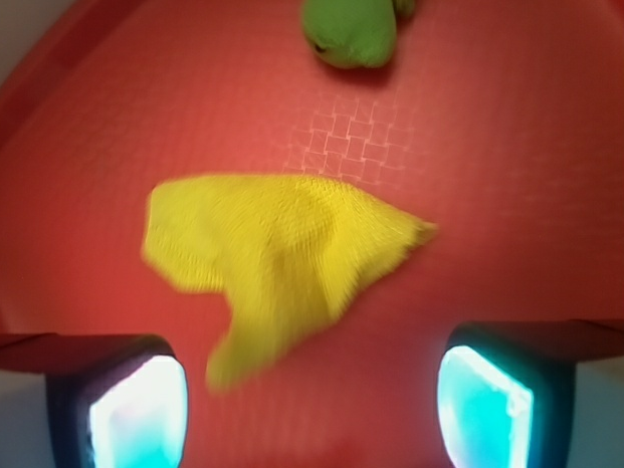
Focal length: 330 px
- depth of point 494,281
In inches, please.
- 5.4 inches
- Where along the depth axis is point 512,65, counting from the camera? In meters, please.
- 0.135 meters
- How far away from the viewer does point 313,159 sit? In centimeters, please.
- 14.8 centimeters
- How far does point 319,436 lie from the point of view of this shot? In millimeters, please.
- 147 millimeters
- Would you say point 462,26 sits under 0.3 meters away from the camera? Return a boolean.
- true
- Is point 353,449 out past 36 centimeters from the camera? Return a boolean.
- false
